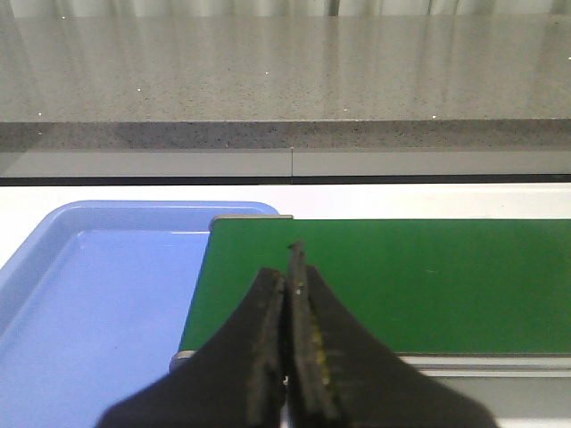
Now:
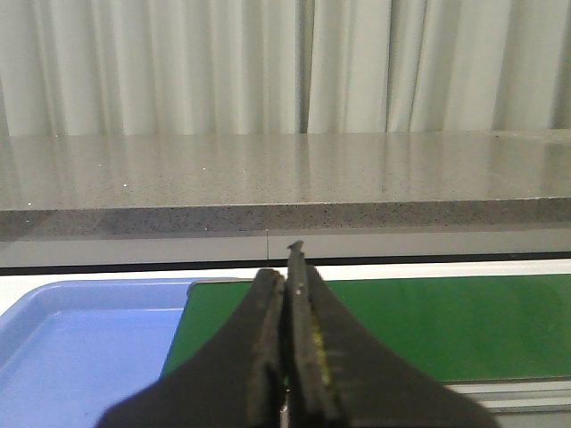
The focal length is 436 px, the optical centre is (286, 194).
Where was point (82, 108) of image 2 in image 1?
out of view
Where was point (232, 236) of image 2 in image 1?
[255, 153]
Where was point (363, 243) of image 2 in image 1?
[395, 163]
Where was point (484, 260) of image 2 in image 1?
[525, 182]
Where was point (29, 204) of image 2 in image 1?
[40, 114]
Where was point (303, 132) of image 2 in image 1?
[334, 14]
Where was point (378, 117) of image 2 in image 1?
out of view
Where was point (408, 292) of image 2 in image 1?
[443, 237]
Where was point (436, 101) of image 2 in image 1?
out of view
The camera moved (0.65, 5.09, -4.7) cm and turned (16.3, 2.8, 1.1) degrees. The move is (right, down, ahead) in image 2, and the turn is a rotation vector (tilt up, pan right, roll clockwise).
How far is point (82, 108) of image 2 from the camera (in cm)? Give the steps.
Match in image 1: out of view, so can't triangulate
Depth by eye ≈ 113.3 cm
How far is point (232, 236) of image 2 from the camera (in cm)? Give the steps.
Match in image 1: (255, 153)
Lens distortion: small
Corrected for the turn = (255, 153) rotated by (-16.3, -2.8, -1.1) degrees = (233, 279)
Disparity in y = 279 − 236 = 43 px
Pixels from centre = 279 − 194 = 85 px
Depth = (focal length × move down − pixels from centre × move ahead) ÷ disparity = (436 × 5.09 − 85 × (-4.7)) ÷ 43 = (2219.24 − (-399.5)) ÷ 43 = 2618.74 ÷ 43 = 60.9 cm
